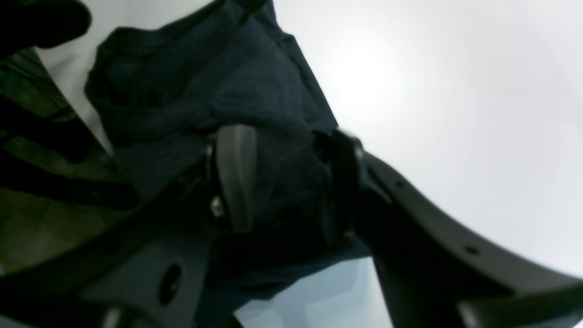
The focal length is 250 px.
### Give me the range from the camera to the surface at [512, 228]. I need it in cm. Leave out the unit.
16.9

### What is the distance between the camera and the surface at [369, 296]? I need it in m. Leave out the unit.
0.174

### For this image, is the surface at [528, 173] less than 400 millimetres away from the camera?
Yep.

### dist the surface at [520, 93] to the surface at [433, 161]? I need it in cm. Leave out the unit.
8.7

